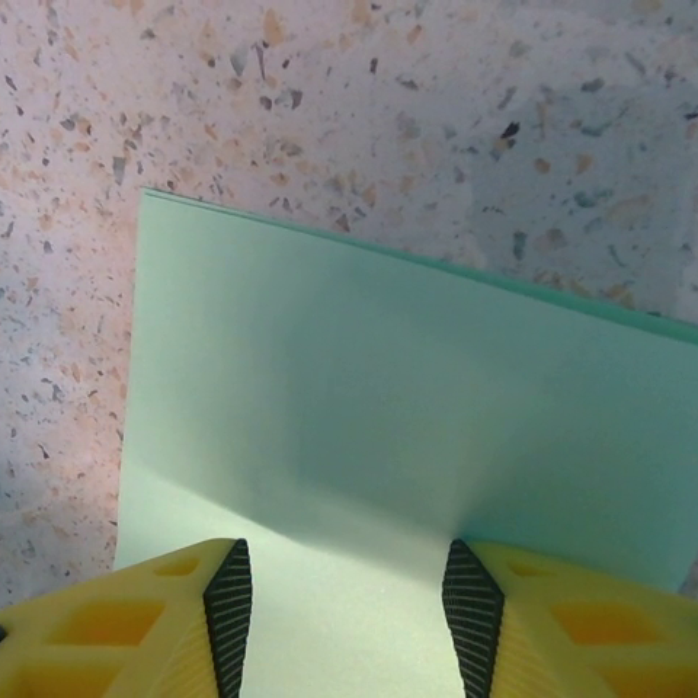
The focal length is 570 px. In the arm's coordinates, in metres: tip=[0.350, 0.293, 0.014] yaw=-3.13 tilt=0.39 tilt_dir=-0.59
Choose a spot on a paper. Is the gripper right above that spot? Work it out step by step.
Paper: at (346, 406)
Going straight down, the gripper lands at: (362, 548)
Error right in the image ≈ -0.002 m
Error up in the image ≈ 0.026 m
Image right, in the arm's axes = (cos(yaw), sin(yaw)) = (cos(-3.13), sin(-3.13)) = (-1.000, -0.012)
Image up, in the arm's axes = (-sin(yaw), cos(yaw)) = (0.012, -1.000)
Move = error right * image right + error up * image up = -0.002 * (-1.000, -0.012) + 0.026 * (0.012, -1.000) = (0.002, -0.026) m
Goal = tip + move = (0.350, 0.293) + (0.002, -0.026) = (0.352, 0.267) m
Distance to move = sqrt(0.002^2 + (-0.026)^2) = 0.026 m
Lined up (within 0.02 m)? 0.026 >= 0.02, so no
